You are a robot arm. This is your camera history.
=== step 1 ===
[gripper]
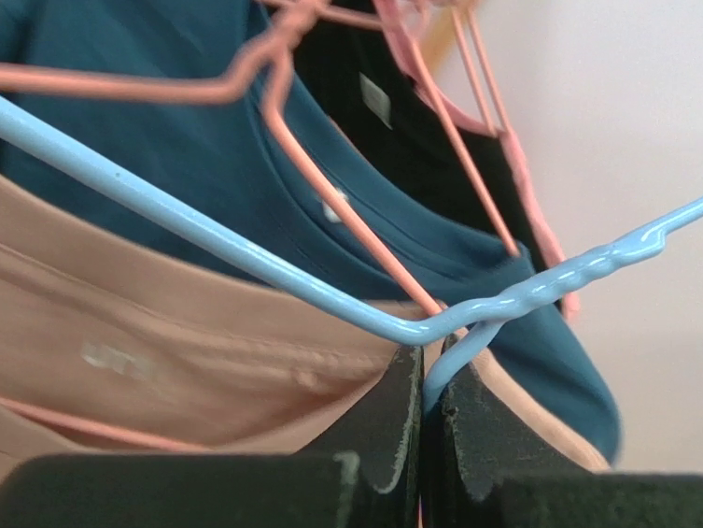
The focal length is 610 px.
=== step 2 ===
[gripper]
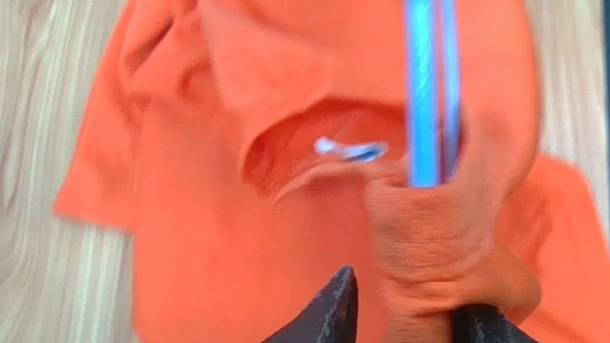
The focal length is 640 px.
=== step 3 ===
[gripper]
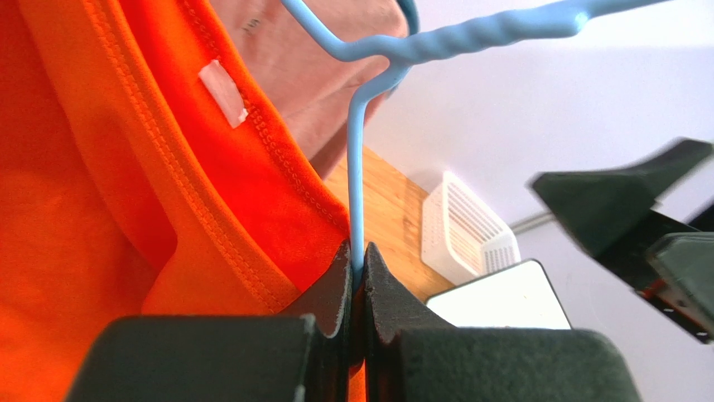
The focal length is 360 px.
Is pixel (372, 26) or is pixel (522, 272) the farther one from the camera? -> Pixel (522, 272).
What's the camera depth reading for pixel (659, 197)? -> 23.4cm.
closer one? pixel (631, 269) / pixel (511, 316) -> Pixel (631, 269).
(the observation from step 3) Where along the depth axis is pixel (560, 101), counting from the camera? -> 77.6cm.
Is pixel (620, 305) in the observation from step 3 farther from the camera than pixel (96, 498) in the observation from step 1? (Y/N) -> Y.
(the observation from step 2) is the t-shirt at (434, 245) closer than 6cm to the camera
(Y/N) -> N.
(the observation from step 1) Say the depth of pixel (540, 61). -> 54.8cm.
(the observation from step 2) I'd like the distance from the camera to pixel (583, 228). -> 29.4cm.
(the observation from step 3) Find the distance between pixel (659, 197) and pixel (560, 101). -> 63.0cm.
